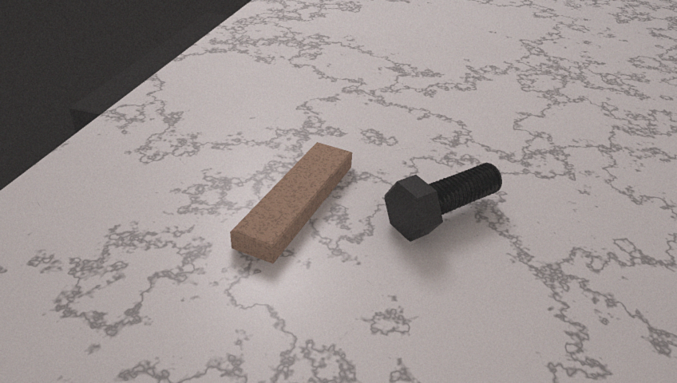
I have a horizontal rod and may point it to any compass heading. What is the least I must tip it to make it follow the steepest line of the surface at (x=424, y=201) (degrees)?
60°
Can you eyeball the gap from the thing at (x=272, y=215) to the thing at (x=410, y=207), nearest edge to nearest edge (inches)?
1.2 inches
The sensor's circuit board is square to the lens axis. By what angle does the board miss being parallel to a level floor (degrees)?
53°
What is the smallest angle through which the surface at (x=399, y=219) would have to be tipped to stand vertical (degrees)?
0°
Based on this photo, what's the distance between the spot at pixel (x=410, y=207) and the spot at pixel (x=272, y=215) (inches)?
2.4 inches
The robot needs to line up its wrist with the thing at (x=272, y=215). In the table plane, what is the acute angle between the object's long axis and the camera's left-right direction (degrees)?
65°
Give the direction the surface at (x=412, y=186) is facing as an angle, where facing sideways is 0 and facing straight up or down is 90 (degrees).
90°
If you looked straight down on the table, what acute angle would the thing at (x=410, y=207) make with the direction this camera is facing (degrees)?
55°
